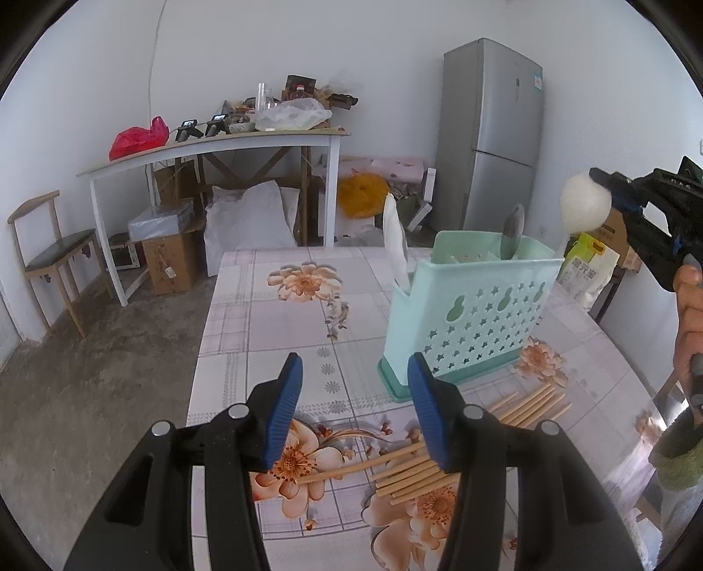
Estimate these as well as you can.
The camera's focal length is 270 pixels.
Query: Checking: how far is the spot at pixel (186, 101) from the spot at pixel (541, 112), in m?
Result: approx. 2.845 m
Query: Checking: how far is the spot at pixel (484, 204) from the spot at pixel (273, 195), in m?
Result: approx. 1.440 m
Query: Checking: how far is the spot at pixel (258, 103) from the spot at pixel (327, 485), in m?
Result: approx. 1.539 m
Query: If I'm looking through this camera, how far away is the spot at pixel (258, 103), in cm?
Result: approx. 108.4 cm
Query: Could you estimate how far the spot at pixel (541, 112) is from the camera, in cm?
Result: approx. 132.6 cm
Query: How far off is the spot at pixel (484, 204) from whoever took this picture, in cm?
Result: approx. 171.8 cm
